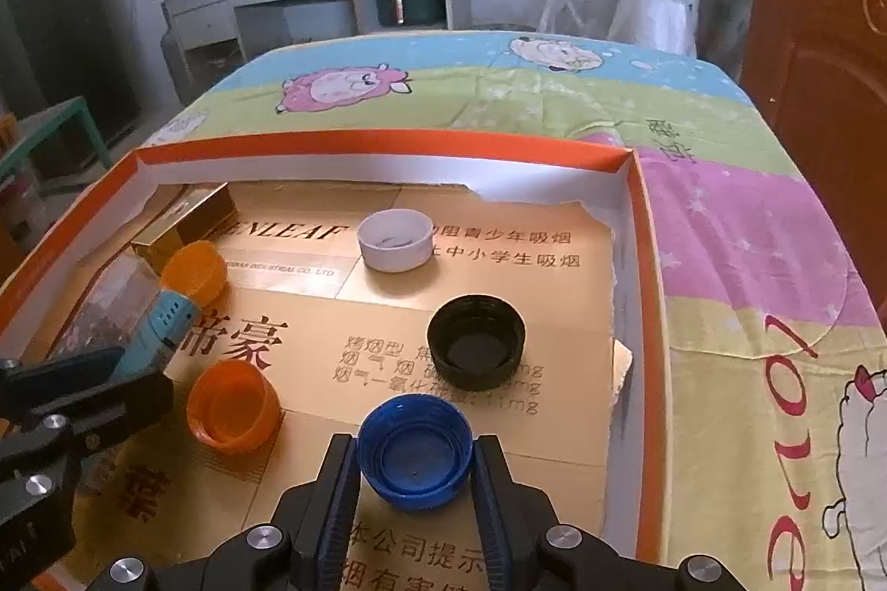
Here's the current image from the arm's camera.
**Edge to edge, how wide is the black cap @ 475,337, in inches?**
Approximately 1.2 in.

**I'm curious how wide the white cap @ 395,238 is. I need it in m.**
Close to 0.030 m.

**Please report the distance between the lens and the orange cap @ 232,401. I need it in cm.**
Close to 14.6 cm.

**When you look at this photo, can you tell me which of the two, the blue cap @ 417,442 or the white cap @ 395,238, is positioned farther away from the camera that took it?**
Farther: the white cap

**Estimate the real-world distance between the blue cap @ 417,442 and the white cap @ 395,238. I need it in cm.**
Straight line: 9.2 cm.

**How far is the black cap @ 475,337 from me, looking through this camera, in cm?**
It's 14.8 cm away.

